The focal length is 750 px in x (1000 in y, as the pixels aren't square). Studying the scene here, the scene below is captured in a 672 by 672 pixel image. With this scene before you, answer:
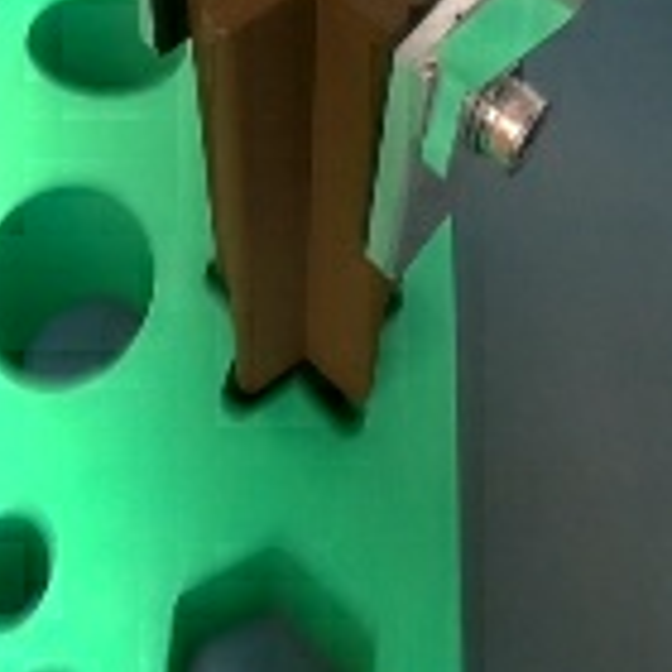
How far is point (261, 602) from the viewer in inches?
8.27

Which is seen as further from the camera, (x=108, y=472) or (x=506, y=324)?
(x=506, y=324)

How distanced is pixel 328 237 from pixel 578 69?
21.7cm

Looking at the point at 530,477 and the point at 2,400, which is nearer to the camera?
the point at 2,400

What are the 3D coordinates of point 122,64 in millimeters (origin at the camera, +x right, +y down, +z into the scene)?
(-82, -79, 278)

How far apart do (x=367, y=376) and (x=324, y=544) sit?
37mm

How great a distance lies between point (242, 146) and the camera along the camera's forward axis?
13.1cm

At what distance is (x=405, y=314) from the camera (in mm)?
217

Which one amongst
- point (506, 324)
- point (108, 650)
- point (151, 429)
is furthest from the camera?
point (506, 324)

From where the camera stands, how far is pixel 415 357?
0.694 ft

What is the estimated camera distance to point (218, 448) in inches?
7.65

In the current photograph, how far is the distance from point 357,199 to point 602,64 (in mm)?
231

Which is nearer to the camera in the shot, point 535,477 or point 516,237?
point 535,477

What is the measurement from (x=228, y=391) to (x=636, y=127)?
0.679 ft

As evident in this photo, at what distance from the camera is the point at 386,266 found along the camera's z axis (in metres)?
0.14

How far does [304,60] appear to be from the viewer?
0.13 m

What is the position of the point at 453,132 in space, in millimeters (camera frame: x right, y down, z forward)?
(18, -23, 115)

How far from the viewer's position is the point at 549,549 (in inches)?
9.74

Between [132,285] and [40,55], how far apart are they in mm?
73

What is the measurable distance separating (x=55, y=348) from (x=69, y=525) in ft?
0.26

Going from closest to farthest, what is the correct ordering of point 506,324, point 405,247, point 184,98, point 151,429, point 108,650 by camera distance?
point 405,247 → point 108,650 → point 151,429 → point 184,98 → point 506,324

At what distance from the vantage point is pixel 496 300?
28.1cm

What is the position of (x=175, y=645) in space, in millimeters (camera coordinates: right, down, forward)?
(-39, 56, 181)
